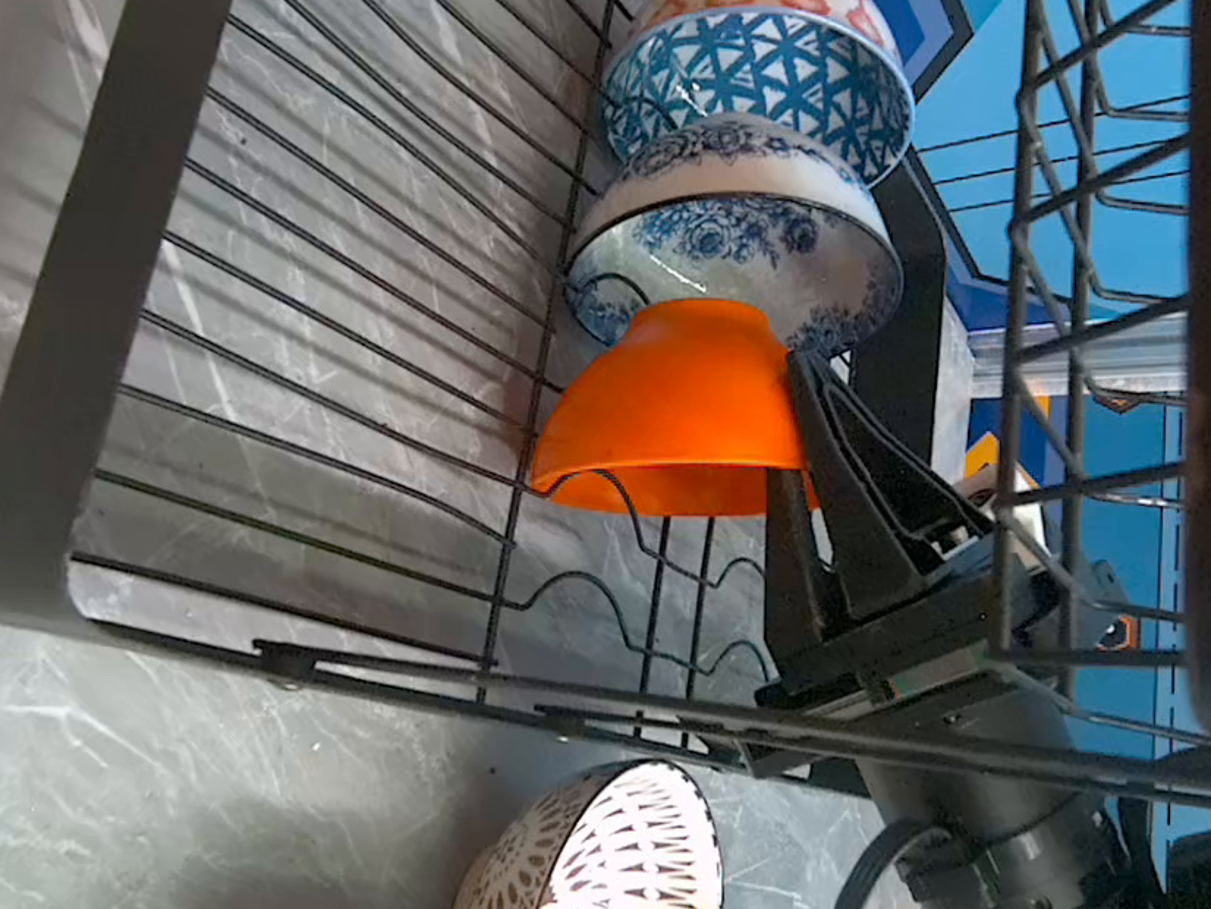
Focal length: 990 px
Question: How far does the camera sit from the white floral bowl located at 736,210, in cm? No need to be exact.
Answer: approx. 33 cm

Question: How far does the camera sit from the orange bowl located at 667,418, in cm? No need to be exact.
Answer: approx. 29 cm

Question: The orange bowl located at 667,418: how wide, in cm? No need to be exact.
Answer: approx. 7 cm

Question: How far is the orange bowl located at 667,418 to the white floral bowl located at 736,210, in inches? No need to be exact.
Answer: approx. 3 in

